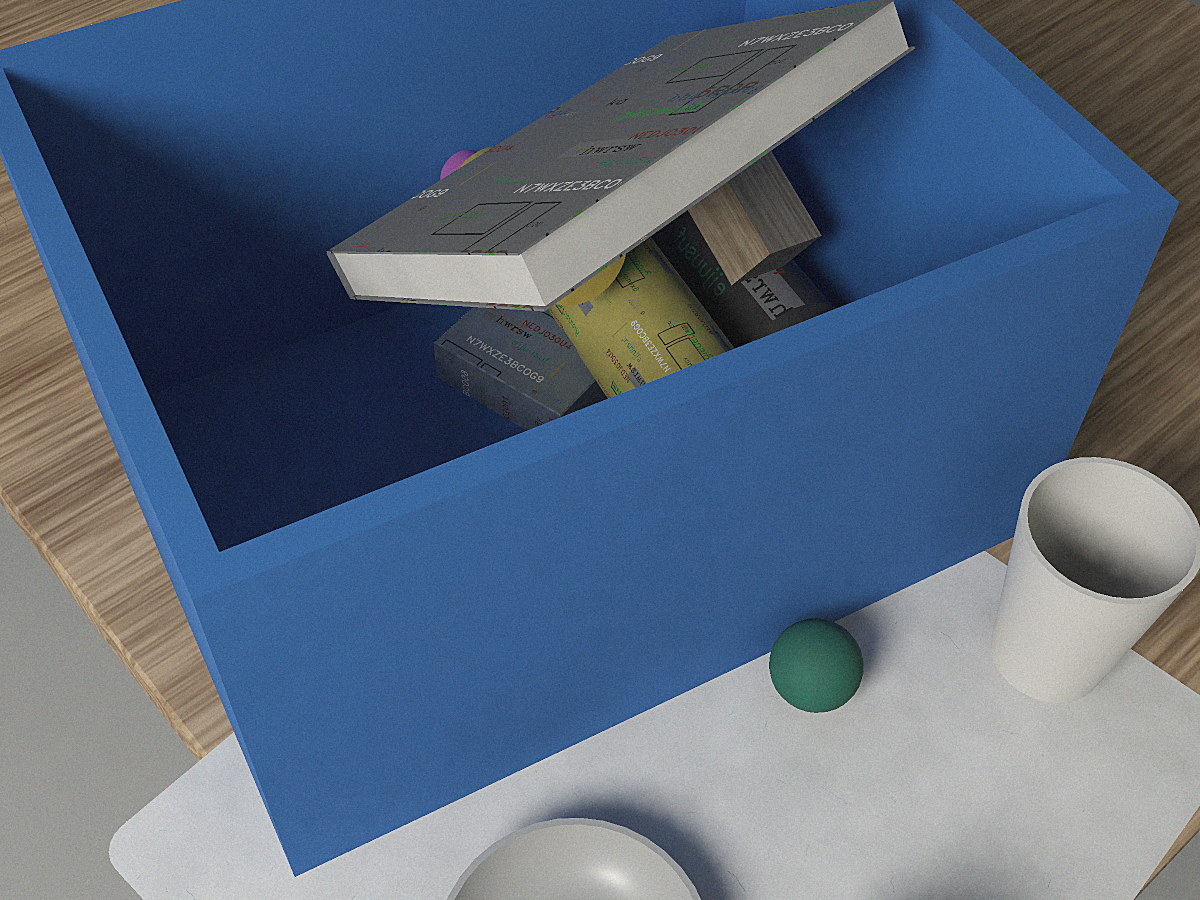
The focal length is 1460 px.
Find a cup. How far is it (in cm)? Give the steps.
Position in the image: (1100, 551)
Edge pixels: (994, 661), (1159, 478)
Size in the image = √((1159 − 994)² + (661 − 478)²) = 246 px
Actual size ≈ 11.6 cm
Depth = focal length × actual size ÷ size in the image = 1460 × 11.6 ÷ 246 = 68.8 cm
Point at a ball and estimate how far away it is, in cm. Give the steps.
Position in the image: (816, 665)
Edge pixels: (782, 632), (849, 699)
Size in the image = √((849 − 782)² + (699 − 632)²) = 95 px
Actual size ≈ 4.2 cm
Depth = focal length × actual size ÷ size in the image = 1460 × 4.2 ÷ 95 = 64.5 cm
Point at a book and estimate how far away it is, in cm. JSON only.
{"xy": [617, 161], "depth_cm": 56.5}
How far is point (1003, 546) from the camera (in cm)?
73.8
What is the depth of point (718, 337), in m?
0.703
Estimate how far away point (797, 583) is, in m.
0.655
